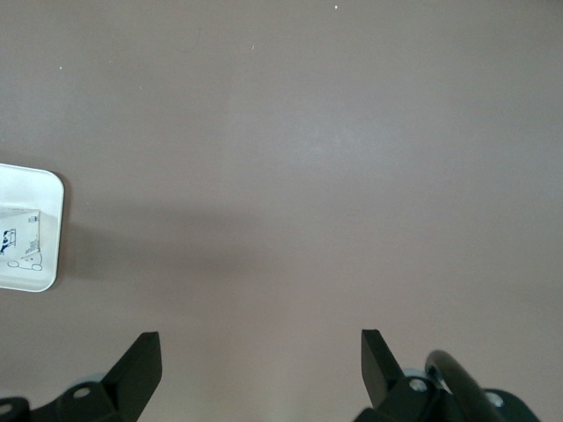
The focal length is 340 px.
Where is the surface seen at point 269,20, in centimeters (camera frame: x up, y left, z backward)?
(32.5, 2.4, -57.3)

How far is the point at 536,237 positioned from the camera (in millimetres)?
641

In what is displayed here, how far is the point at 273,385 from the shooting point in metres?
0.660

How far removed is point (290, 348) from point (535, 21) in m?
0.733

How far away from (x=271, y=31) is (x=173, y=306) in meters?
0.520

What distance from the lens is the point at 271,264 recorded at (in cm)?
62.8

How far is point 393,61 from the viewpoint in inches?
23.21

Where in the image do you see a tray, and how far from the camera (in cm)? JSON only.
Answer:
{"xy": [49, 189], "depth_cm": 59.0}

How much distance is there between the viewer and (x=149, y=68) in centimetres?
57.6

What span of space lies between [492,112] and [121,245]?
0.710 metres

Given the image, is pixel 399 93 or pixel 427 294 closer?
pixel 399 93

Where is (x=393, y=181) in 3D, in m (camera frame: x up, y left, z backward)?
(0.056, -0.200, -0.617)

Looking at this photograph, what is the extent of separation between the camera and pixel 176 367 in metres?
0.647

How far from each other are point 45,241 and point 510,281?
34.16 inches

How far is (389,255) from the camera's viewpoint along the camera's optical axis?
24.98 inches

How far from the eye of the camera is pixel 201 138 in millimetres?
595

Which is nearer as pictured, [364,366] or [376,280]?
[364,366]

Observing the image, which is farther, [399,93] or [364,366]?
[399,93]
